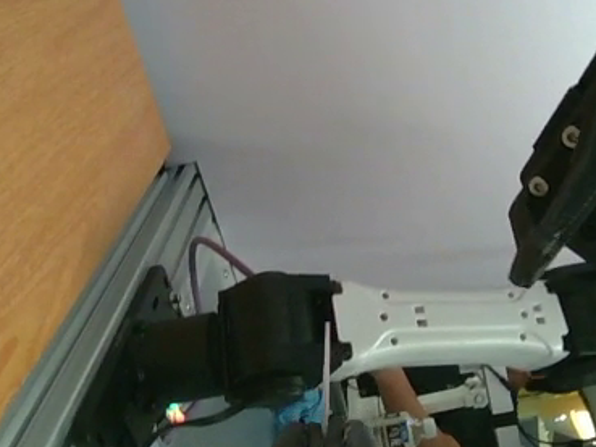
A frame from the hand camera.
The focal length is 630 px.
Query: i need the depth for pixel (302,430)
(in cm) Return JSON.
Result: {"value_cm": 8.8}
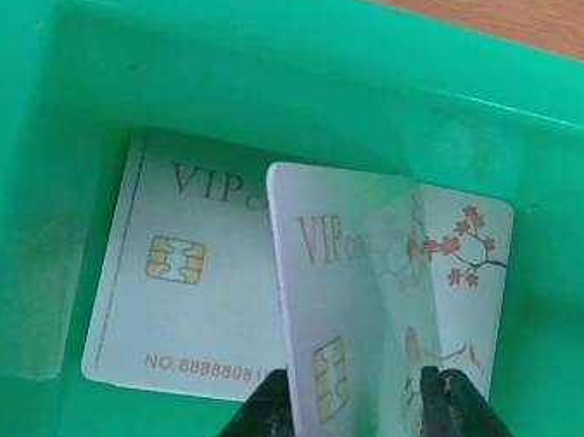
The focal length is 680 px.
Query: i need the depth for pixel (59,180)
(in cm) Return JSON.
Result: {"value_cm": 10.1}
